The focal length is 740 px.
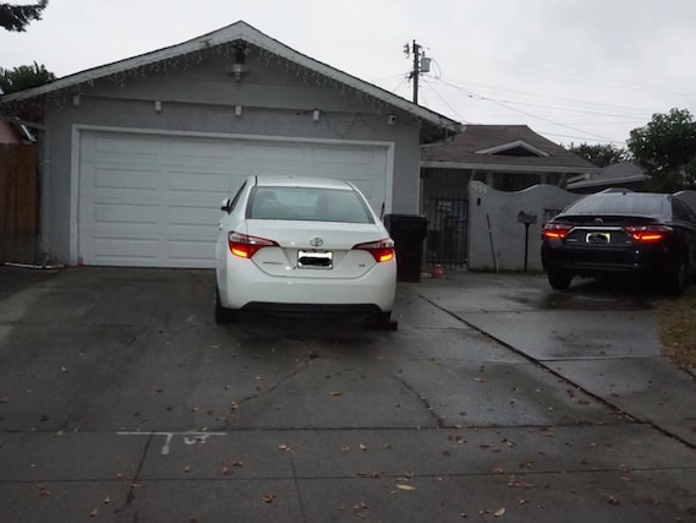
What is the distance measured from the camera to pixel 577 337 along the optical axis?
26.2ft

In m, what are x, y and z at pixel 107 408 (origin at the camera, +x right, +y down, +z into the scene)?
(-1.73, 1.05, 5.28)

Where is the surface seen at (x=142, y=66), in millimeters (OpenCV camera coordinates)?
(-3283, -3108, 11792)

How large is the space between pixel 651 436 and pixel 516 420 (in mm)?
891

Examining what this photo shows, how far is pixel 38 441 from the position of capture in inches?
183

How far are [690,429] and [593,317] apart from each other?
155 inches

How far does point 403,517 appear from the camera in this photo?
3.80m

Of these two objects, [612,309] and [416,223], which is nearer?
[612,309]

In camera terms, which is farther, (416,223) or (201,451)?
(416,223)

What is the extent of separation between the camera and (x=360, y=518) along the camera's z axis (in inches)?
148

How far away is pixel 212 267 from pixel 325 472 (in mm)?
8542

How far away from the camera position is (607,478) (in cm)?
438

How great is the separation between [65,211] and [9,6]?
15.2 ft

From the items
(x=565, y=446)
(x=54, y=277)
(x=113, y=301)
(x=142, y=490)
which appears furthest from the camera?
(x=54, y=277)

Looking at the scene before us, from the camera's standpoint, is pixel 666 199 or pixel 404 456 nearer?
pixel 404 456

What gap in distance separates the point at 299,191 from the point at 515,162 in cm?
1550

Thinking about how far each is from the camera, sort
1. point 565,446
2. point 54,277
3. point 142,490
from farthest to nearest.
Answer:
point 54,277, point 565,446, point 142,490

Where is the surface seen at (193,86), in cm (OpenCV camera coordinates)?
(-256, -290, 1225)

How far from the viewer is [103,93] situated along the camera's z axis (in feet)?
39.5

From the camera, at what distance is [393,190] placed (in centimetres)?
1296

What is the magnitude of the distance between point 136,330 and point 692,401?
17.1 feet

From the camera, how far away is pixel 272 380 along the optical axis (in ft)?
19.9

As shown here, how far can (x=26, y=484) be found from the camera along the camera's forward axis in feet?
13.1
